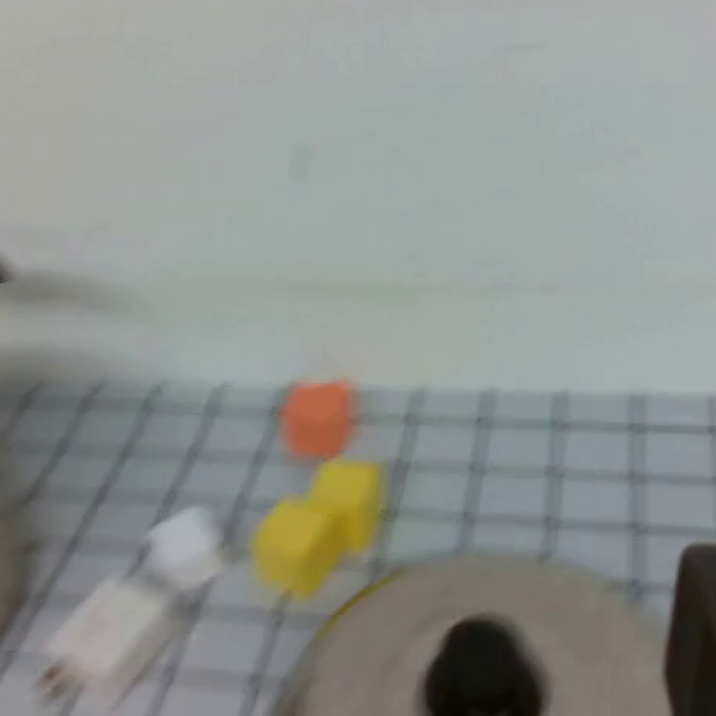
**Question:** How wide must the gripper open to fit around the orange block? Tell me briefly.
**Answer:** The true width of the orange block is 50 millimeters.

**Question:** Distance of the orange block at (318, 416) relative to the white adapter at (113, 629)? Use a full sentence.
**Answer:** The Euclidean distance from the white adapter to the orange block measures 183 millimeters.

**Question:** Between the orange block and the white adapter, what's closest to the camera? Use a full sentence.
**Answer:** Checking the orange block against the white adapter, the one with less depth is the white adapter.

